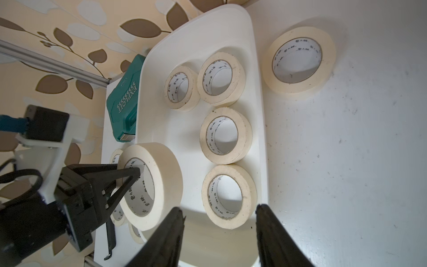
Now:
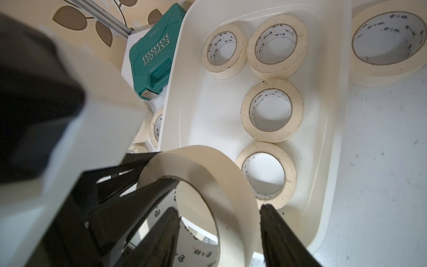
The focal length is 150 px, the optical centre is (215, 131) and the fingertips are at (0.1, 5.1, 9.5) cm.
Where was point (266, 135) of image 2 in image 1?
[222, 158]
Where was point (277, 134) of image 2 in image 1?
[230, 156]
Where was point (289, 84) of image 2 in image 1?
[232, 110]
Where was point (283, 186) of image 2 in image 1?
[242, 202]
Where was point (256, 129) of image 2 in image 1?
[214, 154]
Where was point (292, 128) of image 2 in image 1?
[240, 149]
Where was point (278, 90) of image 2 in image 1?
[225, 117]
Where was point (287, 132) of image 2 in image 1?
[237, 153]
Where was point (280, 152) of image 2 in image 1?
[235, 172]
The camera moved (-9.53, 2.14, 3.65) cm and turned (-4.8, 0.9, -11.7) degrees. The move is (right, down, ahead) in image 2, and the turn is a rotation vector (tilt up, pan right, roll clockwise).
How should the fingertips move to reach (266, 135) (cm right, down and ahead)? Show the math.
In image 1: (222, 158)
Lens distortion: small
With the camera's turn undone = (222, 158) rotated by (4.8, -0.9, 11.7) degrees = (215, 146)
Parallax in x = 215 - 266 = -51 px
Pixels from centre = 215 - 215 = 0 px
Depth = (focal length · move right - pixels from centre · move ahead) / parallax = (150 · (-9.53) - 0 · 3.65) / (-51) = (-1429.5 - 0) / (-51) = -1429.5 / (-51) = 28.0 cm
Right of the camera ≈ 9.7 cm
Down from the camera ≈ 0.8 cm
Offset = (right, down, depth) - fingertips = (9.7, 0.8, 28.0) - (0.1, 5.1, 9.5) = (9.6, -4.3, 18.5) cm
Would closing now pinch that exact spot? no
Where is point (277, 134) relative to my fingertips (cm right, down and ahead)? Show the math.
In image 1: (230, 156)
Lens distortion: small
With the camera's turn undone = (230, 156) rotated by (4.8, -0.9, 11.7) degrees = (223, 146)
Parallax in x = 223 - 277 = -54 px
Pixels from centre = 223 - 215 = 8 px
Depth = (focal length · move right - pixels from centre · move ahead) / parallax = (150 · (-9.53) - 8 · 3.65) / (-54) = (-1429.5 - 29.2) / (-54) = -1458.7 / (-54) = 27.0 cm
Right of the camera ≈ 11.3 cm
Down from the camera ≈ 0.6 cm
Offset = (right, down, depth) - fingertips = (11.3, 0.6, 27.0) - (0.1, 5.1, 9.5) = (11.2, -4.5, 17.5) cm
Would closing now pinch that exact spot? no
